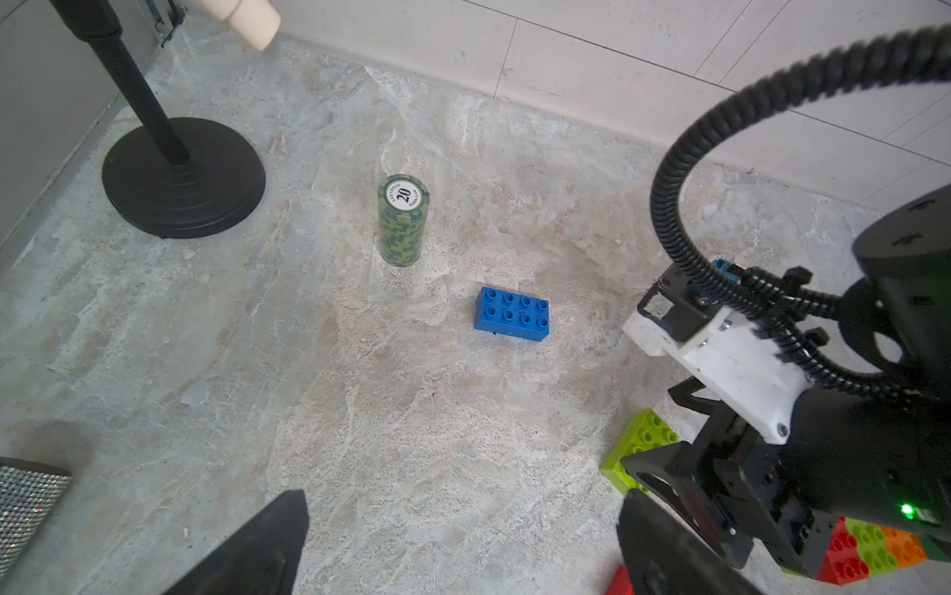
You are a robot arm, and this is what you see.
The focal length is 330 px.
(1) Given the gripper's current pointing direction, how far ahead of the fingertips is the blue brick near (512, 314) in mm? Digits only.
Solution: 186
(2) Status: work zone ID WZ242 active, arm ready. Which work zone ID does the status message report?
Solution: The work zone ID is WZ242.
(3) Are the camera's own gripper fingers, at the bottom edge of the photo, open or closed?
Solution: They are open, with a wide gap between them.
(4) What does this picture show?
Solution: A robot arm's black gripper reaches in beside toy building bricks on a grey marbled surface, with a stack of poker chips and a round black stand nearby.
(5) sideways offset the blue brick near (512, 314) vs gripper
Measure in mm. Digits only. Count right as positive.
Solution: 42
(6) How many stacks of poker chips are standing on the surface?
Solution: There is one stack of poker chips.
